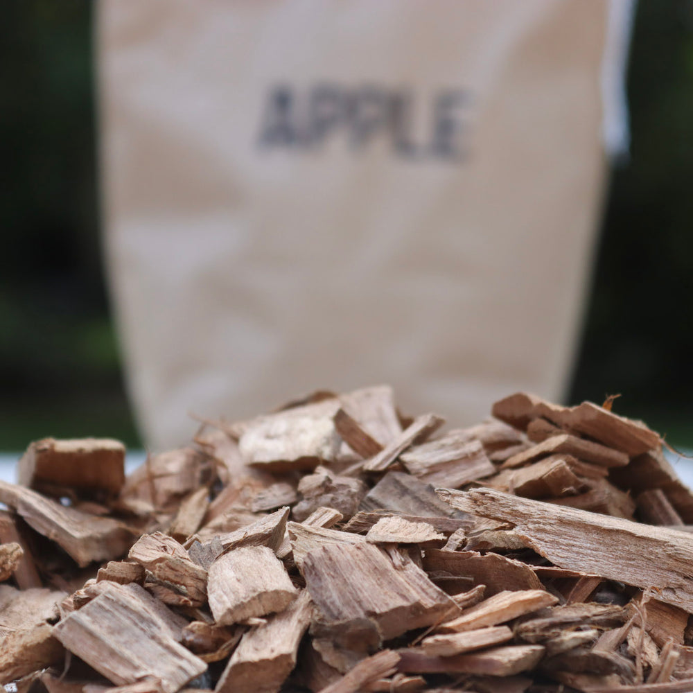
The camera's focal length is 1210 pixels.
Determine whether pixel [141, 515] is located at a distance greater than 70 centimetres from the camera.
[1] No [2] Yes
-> 1
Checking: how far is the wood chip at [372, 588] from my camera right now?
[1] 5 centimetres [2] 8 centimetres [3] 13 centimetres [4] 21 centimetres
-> 4
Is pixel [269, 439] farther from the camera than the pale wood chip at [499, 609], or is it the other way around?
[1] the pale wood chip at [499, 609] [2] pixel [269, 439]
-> 2
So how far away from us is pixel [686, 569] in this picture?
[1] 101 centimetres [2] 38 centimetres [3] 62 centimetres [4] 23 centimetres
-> 4
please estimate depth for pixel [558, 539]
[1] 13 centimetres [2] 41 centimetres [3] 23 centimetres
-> 3
